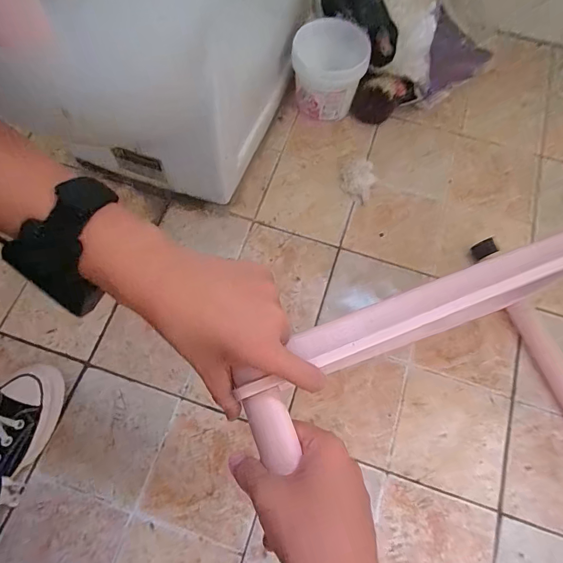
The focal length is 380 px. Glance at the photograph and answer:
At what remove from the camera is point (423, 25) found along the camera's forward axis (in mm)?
570

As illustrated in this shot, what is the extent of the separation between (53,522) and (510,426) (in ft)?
2.018

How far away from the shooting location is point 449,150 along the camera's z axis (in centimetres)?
68.8

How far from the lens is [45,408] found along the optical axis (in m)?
0.501

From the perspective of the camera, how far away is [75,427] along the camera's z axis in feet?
1.717

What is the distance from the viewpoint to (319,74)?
2.043 feet

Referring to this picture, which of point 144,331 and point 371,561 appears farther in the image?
point 144,331

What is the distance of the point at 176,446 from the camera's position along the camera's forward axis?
52.0 cm

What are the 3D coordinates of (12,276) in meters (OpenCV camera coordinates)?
(-0.432, -0.007, 0.614)

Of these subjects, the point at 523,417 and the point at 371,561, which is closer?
the point at 371,561

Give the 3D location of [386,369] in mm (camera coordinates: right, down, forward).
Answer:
(152, 128, 554)

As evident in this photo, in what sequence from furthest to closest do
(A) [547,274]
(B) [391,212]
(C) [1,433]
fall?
(B) [391,212]
(C) [1,433]
(A) [547,274]

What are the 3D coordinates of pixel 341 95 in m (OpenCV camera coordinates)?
(0.102, -0.320, 0.657)

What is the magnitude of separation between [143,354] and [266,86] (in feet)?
1.571

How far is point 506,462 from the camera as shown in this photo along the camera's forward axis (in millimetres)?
516

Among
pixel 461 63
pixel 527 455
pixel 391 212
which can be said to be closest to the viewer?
pixel 527 455

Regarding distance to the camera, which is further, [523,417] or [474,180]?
[474,180]

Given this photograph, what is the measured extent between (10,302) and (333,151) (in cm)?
58.7

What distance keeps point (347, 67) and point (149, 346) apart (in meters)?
0.535

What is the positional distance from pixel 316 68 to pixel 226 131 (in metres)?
0.179

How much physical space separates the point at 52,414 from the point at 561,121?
0.984 metres

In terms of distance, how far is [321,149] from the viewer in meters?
0.693

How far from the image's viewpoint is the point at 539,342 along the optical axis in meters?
0.575
